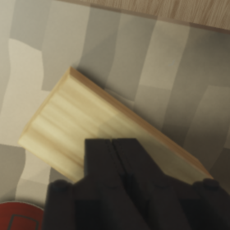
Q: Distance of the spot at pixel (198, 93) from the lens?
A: about 15.5 cm
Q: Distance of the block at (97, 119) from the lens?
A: about 13.1 cm
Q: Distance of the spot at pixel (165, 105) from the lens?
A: about 15.6 cm
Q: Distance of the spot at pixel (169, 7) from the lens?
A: about 102.3 cm
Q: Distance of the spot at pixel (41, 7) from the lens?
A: about 13.2 cm
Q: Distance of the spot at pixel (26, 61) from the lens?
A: about 13.9 cm
